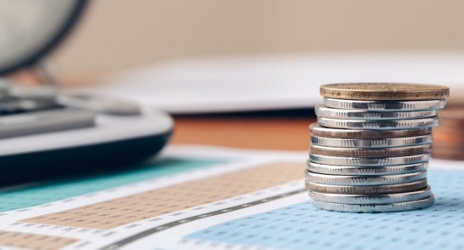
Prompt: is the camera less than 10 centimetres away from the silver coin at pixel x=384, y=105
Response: No.

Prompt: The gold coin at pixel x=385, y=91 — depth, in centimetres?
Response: 23.1

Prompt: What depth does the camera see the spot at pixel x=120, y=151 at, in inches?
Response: 12.0

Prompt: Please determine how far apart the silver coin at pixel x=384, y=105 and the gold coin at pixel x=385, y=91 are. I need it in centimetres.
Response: 0.3

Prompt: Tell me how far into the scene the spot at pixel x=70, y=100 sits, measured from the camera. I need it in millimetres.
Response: 324

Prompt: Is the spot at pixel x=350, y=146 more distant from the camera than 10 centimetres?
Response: Yes.

